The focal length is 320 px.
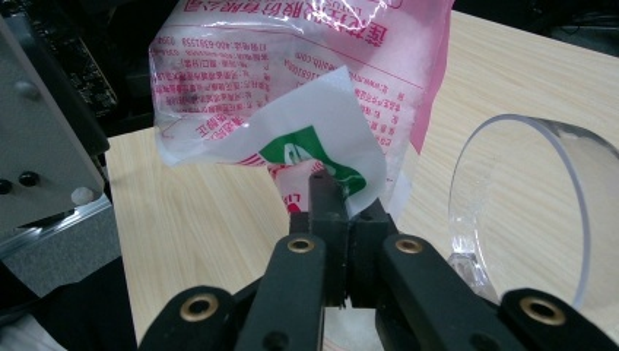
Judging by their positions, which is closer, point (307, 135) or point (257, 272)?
point (307, 135)

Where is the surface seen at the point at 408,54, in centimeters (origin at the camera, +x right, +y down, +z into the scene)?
(3.9, -4.7, 12.4)

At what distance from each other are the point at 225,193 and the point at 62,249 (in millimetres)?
1218

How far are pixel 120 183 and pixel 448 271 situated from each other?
429 millimetres

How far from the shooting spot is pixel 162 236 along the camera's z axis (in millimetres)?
330

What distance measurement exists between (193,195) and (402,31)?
0.992 ft

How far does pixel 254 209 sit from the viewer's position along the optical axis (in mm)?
330

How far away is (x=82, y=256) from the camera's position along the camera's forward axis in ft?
3.79

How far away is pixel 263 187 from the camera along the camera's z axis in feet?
1.14

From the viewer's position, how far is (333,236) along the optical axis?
3.23 inches

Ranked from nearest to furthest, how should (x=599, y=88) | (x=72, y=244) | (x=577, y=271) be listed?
(x=577, y=271)
(x=599, y=88)
(x=72, y=244)

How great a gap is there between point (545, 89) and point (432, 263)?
1.333 ft

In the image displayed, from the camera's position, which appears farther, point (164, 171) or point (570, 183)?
point (164, 171)

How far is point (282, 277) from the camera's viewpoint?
0.06 m

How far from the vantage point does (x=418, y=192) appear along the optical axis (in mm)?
305

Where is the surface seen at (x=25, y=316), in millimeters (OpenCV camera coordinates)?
(-326, 162, 363)

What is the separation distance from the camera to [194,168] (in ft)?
1.28

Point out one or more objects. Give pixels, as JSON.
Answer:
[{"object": "bag", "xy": [292, 66]}]
